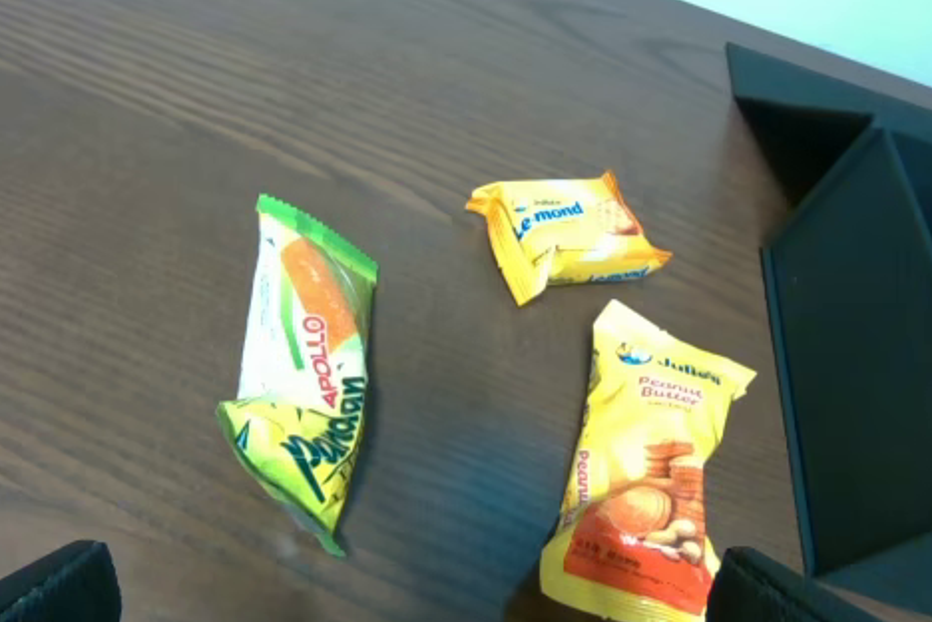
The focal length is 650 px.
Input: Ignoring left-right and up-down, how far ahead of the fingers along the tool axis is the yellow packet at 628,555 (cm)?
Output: The yellow packet at 628,555: 8.0 cm.
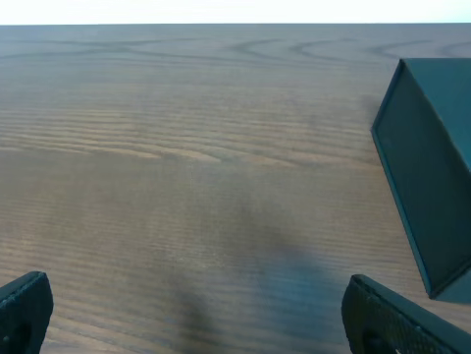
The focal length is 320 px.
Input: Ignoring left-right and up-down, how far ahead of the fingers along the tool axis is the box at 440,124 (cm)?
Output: The box at 440,124: 14.1 cm.
